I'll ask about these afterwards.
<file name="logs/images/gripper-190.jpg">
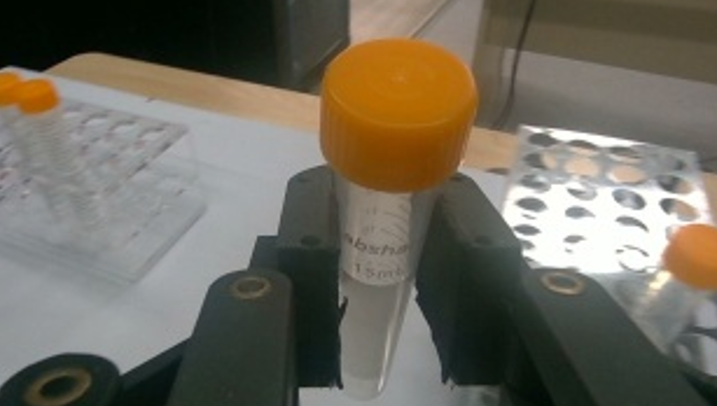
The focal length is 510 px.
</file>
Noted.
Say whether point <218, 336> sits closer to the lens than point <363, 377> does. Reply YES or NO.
YES
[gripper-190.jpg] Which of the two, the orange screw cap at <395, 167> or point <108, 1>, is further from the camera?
Point <108, 1>.
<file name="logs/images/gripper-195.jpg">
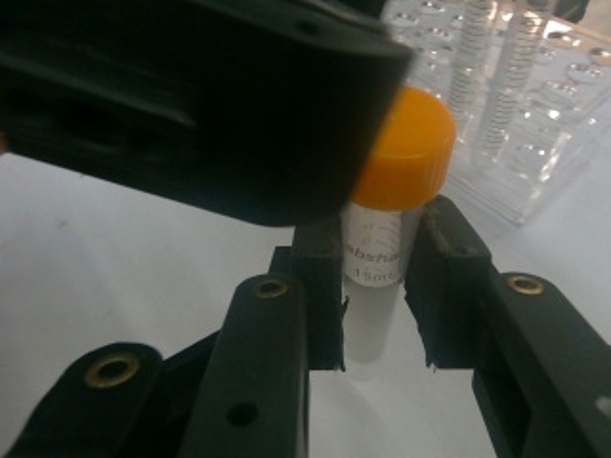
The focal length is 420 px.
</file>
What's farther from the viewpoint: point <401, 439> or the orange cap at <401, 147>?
That would be point <401, 439>.
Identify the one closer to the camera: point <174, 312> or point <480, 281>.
The nearer one is point <480, 281>.
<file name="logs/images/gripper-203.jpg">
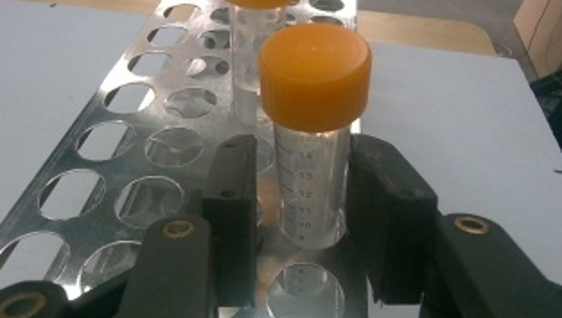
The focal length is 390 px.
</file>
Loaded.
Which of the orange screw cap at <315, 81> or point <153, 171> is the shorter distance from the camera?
Should be the orange screw cap at <315, 81>.
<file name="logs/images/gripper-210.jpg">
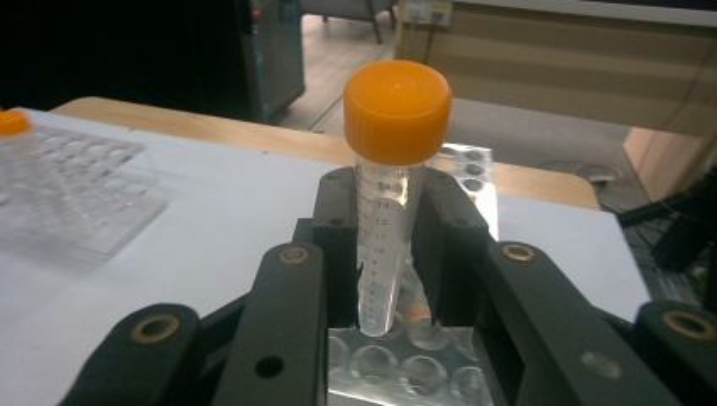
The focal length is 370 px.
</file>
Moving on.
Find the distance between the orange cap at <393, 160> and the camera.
It's 6.3 centimeters away.
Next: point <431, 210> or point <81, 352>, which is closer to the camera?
point <431, 210>
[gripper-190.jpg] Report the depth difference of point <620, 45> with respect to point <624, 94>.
Depth difference is -65.4 centimeters.
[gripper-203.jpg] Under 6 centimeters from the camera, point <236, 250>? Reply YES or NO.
NO
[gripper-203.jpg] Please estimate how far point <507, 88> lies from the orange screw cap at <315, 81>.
Close to 29.2 centimeters.
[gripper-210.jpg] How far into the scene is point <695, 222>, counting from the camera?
About 114.0 centimeters from the camera.
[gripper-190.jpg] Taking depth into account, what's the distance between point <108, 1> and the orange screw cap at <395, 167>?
The distance is about 136.5 centimeters.
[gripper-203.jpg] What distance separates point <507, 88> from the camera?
Close to 29.6 centimeters.
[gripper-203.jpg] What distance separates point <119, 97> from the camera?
Close to 26.0 centimeters.
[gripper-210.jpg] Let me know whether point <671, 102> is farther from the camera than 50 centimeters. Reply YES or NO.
YES
